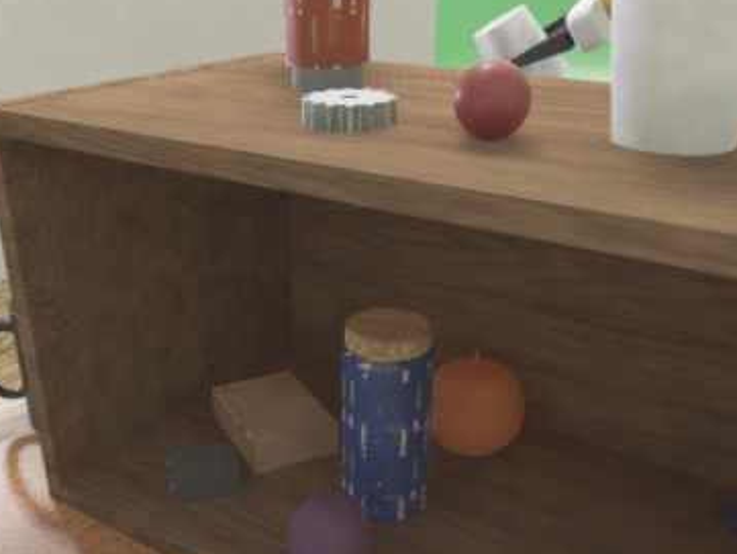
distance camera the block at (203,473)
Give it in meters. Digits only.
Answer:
0.636
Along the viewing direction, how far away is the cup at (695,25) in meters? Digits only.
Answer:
0.415
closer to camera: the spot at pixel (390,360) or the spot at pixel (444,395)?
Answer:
spot at pixel (390,360)
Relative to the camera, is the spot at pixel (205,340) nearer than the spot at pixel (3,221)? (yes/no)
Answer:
no
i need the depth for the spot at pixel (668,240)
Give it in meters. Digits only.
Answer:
0.343
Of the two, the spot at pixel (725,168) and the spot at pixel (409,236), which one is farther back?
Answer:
spot at pixel (409,236)
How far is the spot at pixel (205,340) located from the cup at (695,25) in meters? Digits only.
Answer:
0.491
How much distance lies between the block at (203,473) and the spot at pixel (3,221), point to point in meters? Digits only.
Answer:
0.227
